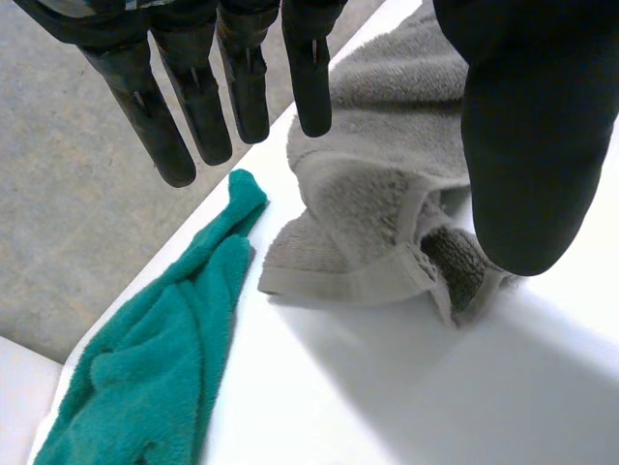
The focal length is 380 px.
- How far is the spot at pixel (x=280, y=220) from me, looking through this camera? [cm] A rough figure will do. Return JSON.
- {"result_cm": 38}
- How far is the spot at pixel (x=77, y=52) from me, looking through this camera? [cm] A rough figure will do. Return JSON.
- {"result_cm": 55}
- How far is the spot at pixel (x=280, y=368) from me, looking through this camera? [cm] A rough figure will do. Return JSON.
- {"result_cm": 24}
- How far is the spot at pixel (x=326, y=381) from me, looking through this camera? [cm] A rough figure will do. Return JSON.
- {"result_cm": 21}
